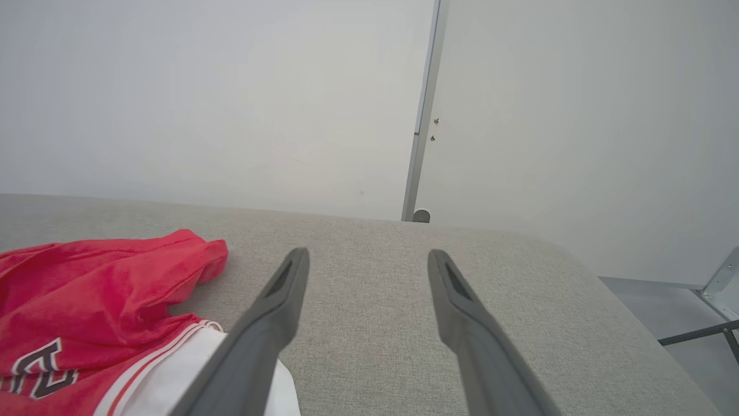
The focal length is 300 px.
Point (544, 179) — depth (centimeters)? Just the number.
71.5
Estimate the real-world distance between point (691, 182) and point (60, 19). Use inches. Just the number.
54.5
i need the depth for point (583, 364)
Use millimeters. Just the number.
271
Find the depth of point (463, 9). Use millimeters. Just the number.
548
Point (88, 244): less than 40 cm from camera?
Yes.
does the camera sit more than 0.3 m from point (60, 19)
Yes.
